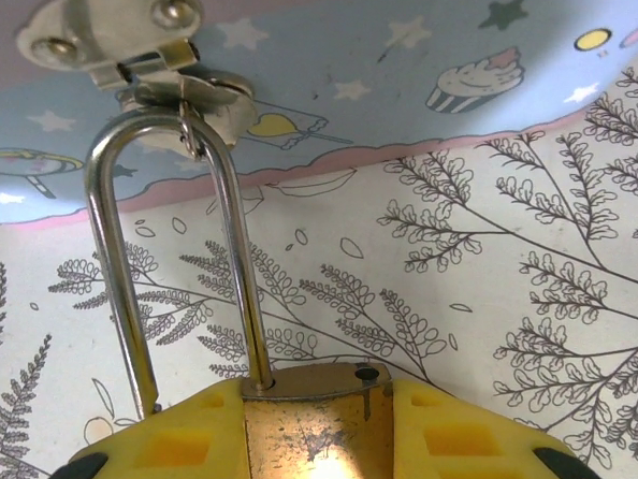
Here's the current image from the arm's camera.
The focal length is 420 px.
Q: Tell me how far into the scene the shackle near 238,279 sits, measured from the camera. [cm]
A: Roughly 8.3 centimeters.
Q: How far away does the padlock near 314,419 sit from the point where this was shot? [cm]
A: Roughly 7.8 centimeters.
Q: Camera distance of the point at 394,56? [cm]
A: Roughly 7.1 centimeters.
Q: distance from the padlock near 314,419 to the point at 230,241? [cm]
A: Roughly 3.7 centimeters.
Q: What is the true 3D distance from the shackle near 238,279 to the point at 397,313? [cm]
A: Roughly 4.0 centimeters.
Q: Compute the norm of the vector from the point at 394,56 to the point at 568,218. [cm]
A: Roughly 5.8 centimeters.
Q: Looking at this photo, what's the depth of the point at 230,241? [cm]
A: Roughly 8.1 centimeters.
